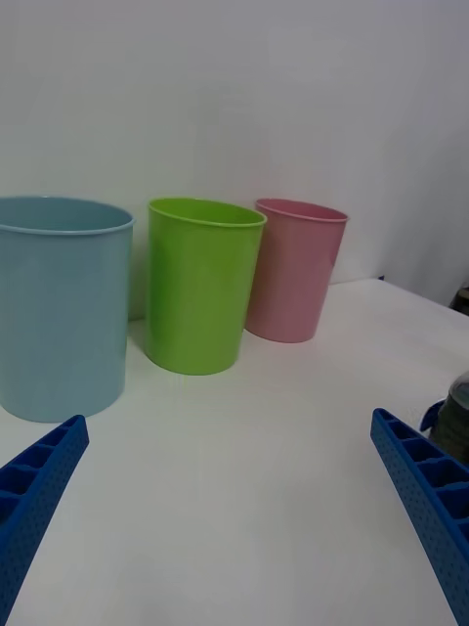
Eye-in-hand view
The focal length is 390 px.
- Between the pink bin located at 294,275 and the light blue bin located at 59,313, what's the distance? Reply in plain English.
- That's roughly 350 millimeters.
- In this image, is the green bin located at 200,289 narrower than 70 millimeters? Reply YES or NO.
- NO
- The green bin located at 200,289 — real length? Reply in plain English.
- About 261 millimeters.
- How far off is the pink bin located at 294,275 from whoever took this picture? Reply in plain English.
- Close to 590 millimeters.
